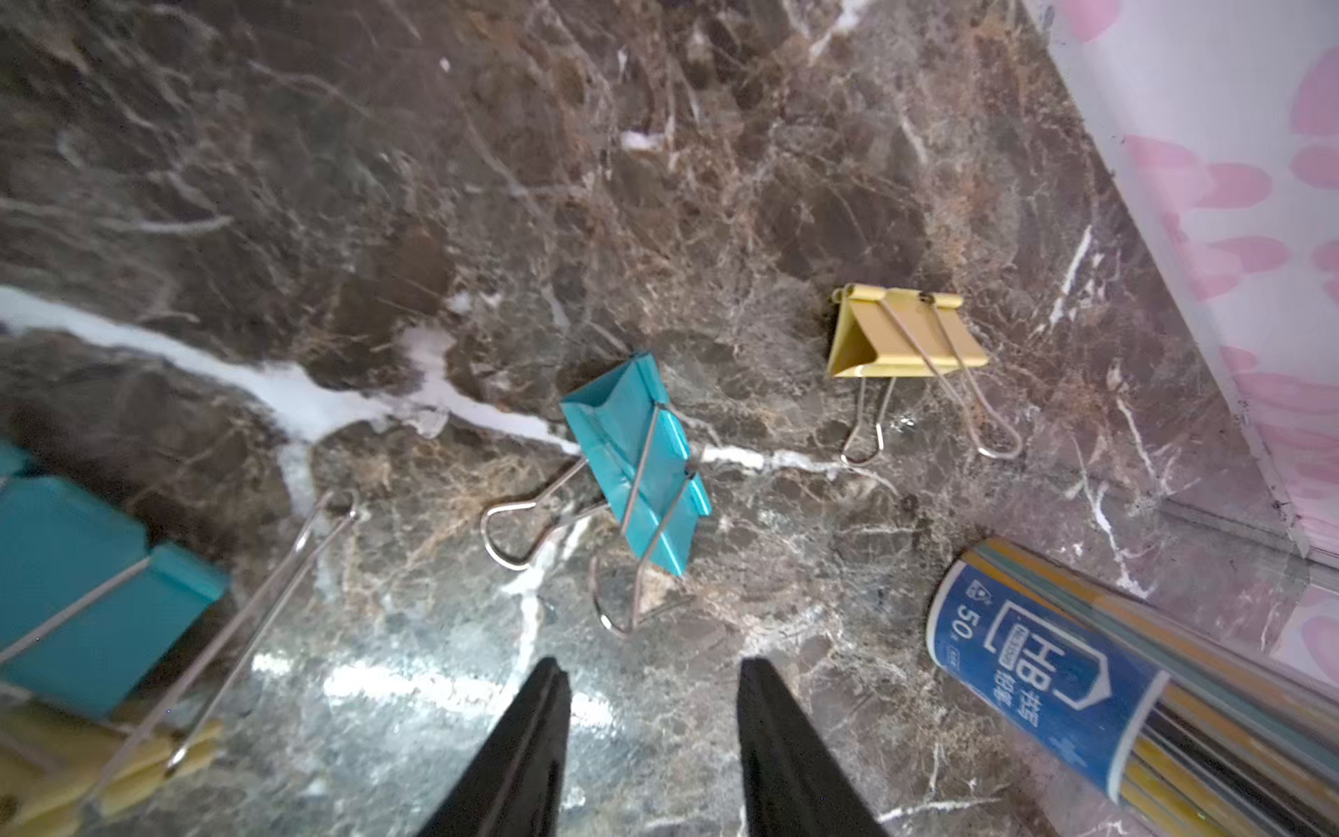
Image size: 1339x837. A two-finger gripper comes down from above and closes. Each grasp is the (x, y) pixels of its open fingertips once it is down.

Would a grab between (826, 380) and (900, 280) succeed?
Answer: No

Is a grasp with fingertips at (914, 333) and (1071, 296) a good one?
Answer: No

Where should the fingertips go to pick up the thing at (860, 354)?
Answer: [[789, 348], [985, 308]]

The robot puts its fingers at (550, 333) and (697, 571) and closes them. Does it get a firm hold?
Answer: Yes

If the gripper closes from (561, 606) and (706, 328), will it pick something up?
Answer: No

